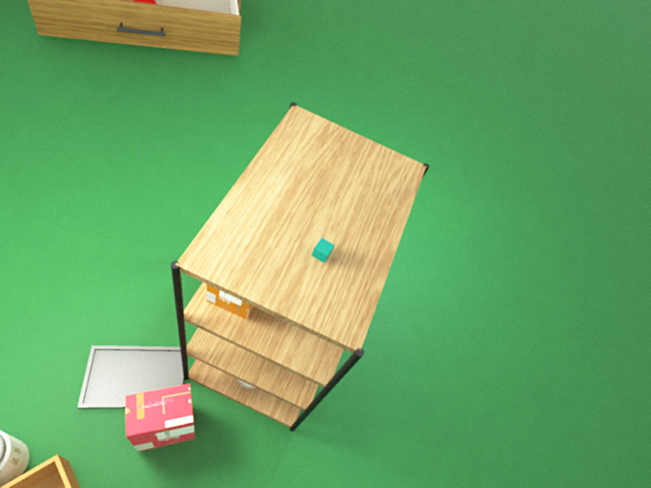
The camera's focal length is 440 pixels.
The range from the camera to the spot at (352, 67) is 158.4 cm.
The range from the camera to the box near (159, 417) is 68.8 cm.
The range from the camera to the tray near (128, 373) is 85.2 cm.
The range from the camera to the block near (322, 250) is 54.0 cm.
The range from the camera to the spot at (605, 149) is 167.9 cm.
